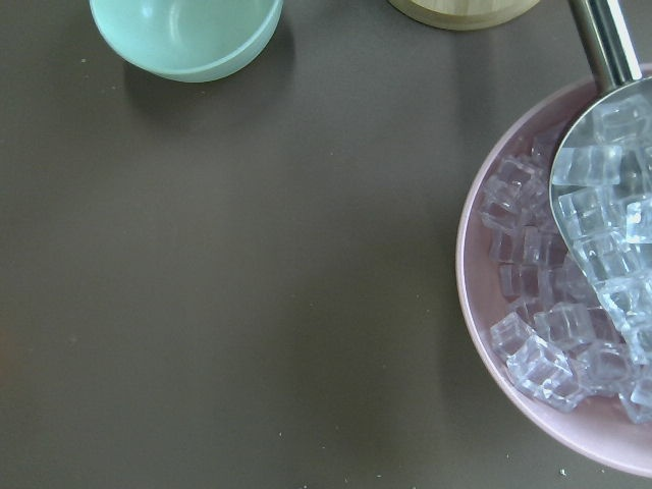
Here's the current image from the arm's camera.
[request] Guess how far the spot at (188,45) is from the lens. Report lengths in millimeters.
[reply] 358
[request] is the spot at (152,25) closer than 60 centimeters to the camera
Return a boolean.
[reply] True
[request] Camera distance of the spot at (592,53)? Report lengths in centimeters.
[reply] 21.9
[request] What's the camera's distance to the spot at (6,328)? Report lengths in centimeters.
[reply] 36.5
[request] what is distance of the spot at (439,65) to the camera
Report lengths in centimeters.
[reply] 34.4
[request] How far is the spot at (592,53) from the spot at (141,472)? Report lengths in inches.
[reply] 15.2
